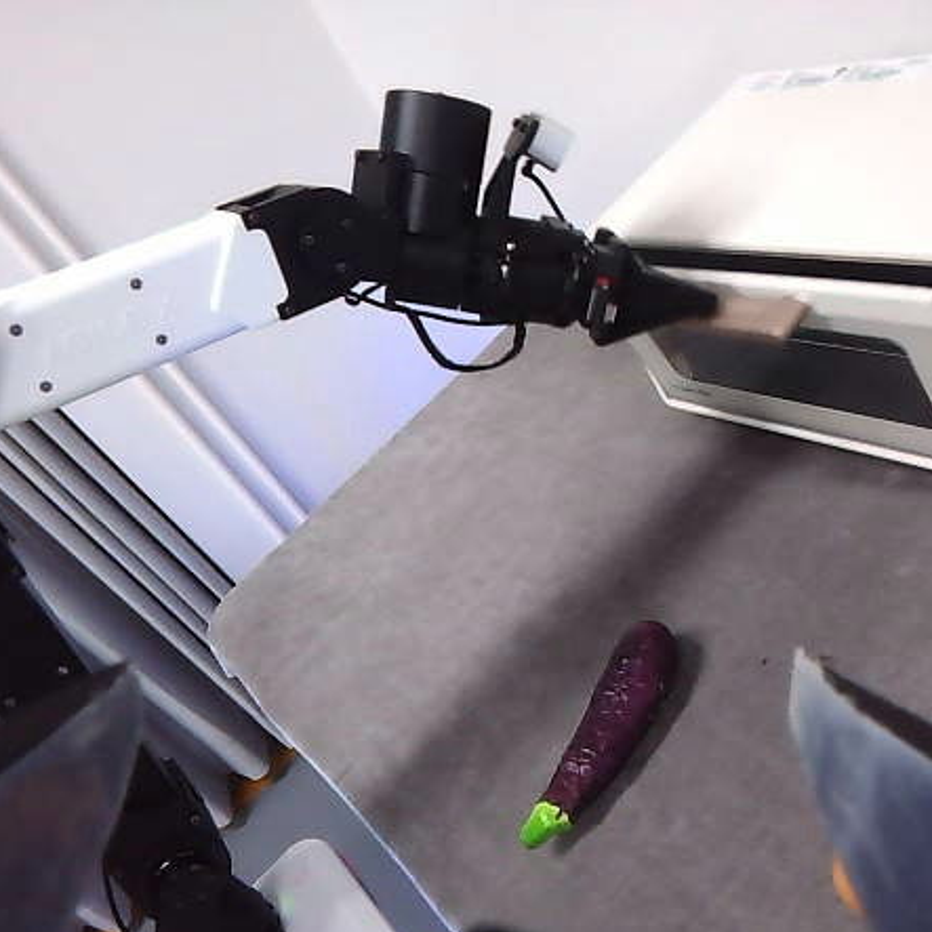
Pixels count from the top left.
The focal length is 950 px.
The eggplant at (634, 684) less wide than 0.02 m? Nope.
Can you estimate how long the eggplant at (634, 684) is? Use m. It's about 0.150 m long.
